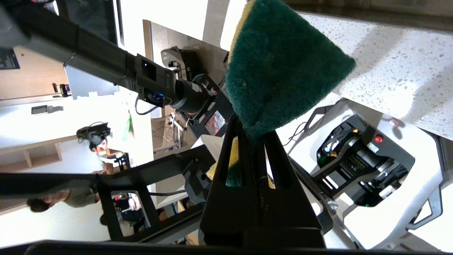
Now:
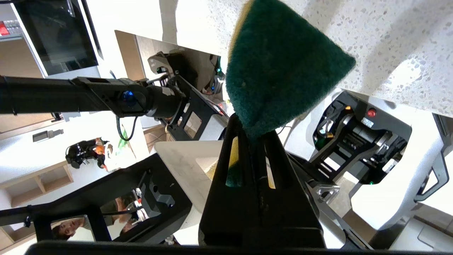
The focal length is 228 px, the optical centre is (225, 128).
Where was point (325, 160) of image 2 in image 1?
[326, 177]
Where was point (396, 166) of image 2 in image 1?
[393, 193]
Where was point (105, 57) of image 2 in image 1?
[127, 43]
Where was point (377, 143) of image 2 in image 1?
[378, 168]
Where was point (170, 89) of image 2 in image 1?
[198, 85]
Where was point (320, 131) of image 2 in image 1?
[325, 148]
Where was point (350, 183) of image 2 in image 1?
[343, 203]
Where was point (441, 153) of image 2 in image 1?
[439, 187]
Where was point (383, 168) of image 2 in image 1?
[380, 194]
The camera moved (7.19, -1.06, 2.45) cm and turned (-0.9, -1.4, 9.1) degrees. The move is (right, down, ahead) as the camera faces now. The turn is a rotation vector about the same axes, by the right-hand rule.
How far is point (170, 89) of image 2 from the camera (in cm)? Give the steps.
In image 1: (198, 85)
Lens distortion: small
Without the rotation = (198, 85) rotated by (0.9, 1.4, -9.1) degrees = (197, 86)
Disparity in x = 197 - 170 = 27 px
Pixels from centre = 197 - 225 = -28 px
Depth = (focal length * move right - pixels from centre * move ahead) / disparity = (228 * 7.19 - (-28) * 2.45) / 27 = (1639.32 - (-68.6)) / 27 = 1707.92 / 27 = 63.3 cm
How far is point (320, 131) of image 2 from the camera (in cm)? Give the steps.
In image 1: (325, 148)
Lens distortion: small
Without the rotation = (325, 148) rotated by (0.9, 1.4, -9.1) degrees = (333, 128)
Disparity in x = 333 - 320 = 13 px
Pixels from centre = 333 - 225 = 108 px
Depth = (focal length * move right - pixels from centre * move ahead) / disparity = (228 * 7.19 - 108 * 2.45) / 13 = (1639.32 - 264.6) / 13 = 1374.72 / 13 = 105.7 cm
